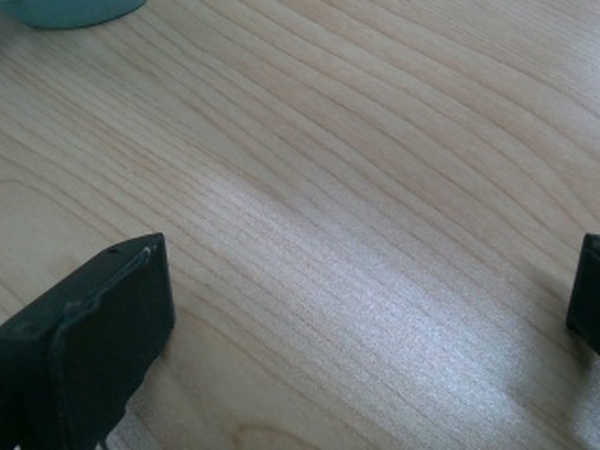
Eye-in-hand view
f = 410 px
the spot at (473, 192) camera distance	109 mm
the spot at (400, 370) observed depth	91 mm
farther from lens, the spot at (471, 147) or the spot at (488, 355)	the spot at (471, 147)
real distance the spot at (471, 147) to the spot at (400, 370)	67 mm
